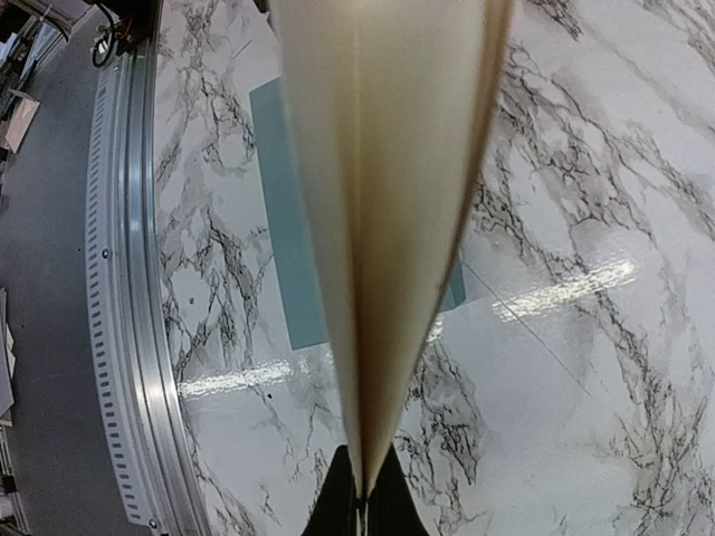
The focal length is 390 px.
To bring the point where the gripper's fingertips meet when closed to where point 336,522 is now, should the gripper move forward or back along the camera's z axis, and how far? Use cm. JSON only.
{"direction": "back", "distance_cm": 3.1}

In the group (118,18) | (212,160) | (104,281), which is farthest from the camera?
(118,18)

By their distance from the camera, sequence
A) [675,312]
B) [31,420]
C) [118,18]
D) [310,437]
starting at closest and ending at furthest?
[675,312]
[310,437]
[31,420]
[118,18]

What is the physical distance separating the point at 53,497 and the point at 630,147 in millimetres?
725

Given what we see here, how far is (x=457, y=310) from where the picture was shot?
21.9 centimetres

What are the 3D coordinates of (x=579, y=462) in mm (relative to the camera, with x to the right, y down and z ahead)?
(135, 115, 177)

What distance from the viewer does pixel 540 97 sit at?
0.218 metres

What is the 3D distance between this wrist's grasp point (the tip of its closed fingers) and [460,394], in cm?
13.5

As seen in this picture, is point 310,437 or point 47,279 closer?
point 310,437

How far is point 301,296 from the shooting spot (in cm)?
25.7

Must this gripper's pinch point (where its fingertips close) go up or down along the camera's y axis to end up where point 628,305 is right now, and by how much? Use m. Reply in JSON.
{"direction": "up", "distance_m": 0.029}

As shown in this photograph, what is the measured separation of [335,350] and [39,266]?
0.460 m

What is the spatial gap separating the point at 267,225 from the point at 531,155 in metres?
0.187

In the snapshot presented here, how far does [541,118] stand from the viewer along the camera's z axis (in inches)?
8.52

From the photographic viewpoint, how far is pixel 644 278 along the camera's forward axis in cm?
18.0

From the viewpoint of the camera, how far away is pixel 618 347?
0.180m

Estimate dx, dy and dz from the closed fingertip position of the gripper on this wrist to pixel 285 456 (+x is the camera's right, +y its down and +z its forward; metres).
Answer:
(-0.045, 0.080, 0.149)

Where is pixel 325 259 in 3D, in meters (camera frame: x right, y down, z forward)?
(-0.015, -0.004, 0.251)

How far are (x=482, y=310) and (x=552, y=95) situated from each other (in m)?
0.151

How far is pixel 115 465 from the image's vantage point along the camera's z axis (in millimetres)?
307

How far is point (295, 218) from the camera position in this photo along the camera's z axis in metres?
0.268

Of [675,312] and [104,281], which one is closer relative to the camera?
[675,312]

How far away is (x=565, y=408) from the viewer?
0.612ft

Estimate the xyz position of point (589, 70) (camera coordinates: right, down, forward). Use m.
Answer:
(0.167, -0.135, 0.207)

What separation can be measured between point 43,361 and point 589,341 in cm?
57.8

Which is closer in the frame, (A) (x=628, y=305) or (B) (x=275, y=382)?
(A) (x=628, y=305)

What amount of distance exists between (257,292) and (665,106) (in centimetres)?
31.8
